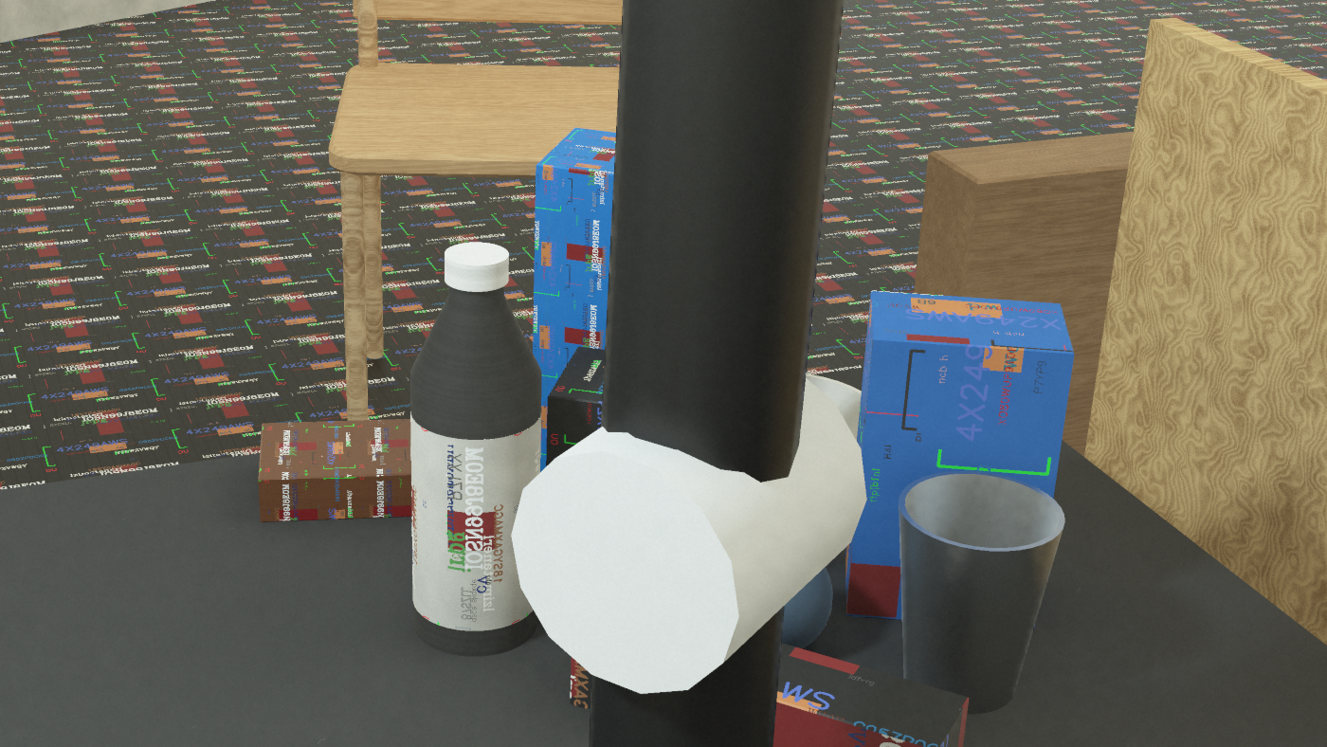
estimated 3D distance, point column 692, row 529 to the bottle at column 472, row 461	28.6 cm
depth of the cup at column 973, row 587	90.0 cm
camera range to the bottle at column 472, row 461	92.0 cm
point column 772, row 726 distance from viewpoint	74.7 cm
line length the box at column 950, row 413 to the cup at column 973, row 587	10.0 cm
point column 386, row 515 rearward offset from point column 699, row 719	37.7 cm
